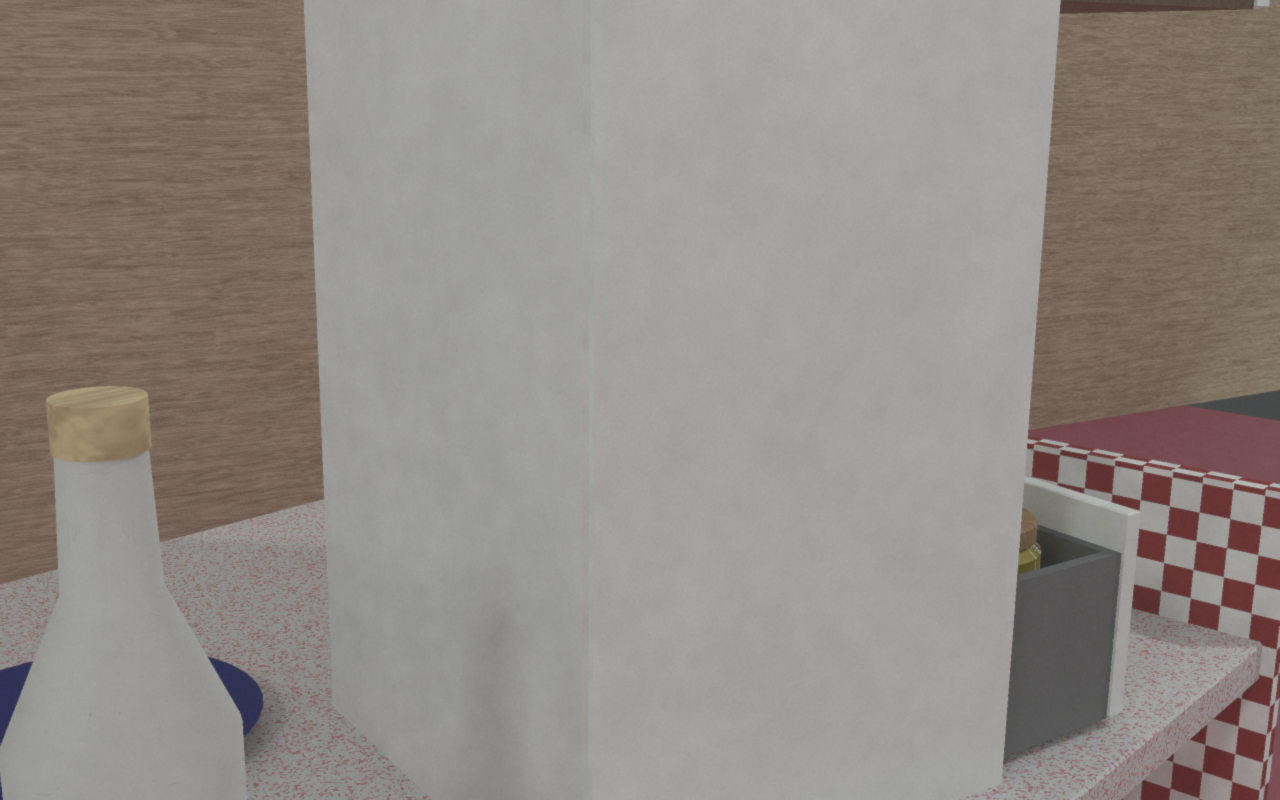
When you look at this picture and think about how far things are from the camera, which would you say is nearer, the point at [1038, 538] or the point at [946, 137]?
point at [946, 137]
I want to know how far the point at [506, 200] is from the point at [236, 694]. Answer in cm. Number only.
41.9
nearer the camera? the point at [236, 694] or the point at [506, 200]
point at [506, 200]
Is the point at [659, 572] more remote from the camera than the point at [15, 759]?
Yes
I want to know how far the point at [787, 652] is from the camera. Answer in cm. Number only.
71.7
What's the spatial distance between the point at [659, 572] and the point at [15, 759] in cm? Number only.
29.4
